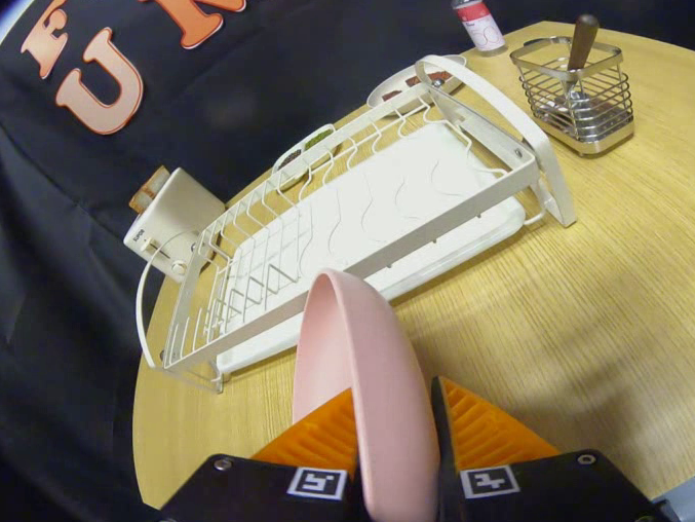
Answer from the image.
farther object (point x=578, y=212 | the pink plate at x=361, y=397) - Point x=578, y=212.
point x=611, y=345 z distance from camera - 5.5 inches.
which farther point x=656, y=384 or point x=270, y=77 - Point x=270, y=77.
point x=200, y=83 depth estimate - 23.8 inches.
